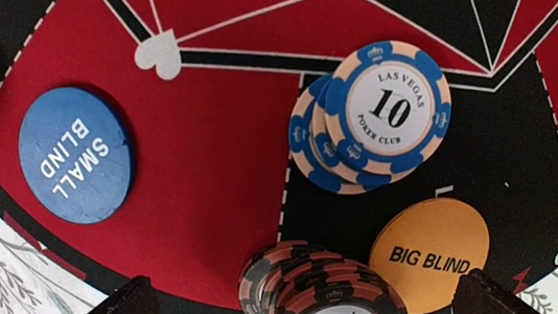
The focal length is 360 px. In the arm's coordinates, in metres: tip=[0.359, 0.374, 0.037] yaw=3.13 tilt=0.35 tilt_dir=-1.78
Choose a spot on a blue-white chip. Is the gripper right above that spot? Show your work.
Blue-white chip: at (388, 109)
Spot straight below the gripper: (307, 298)
Offset right in the image ≈ 0.025 m
Offset up in the image ≈ 0.052 m
Image right, in the arm's axes = (cos(yaw), sin(yaw)) = (cos(3.13), sin(3.13)) = (-1.000, 0.012)
Image up, in the arm's axes = (-sin(yaw), cos(yaw)) = (-0.012, -1.000)
Move = offset right × image right + offset up × image up = 0.025 × (-1.000, 0.012) + 0.052 × (-0.012, -1.000) = (-0.026, -0.052) m
Goal = tip + move = (0.359, 0.374) + (-0.026, -0.052) = (0.333, 0.322) m
Distance to move = √((-0.026)² + (-0.052)²) = 0.058 m
Lined up (within 0.02 m)? 0.058 ≥ 0.02, so no
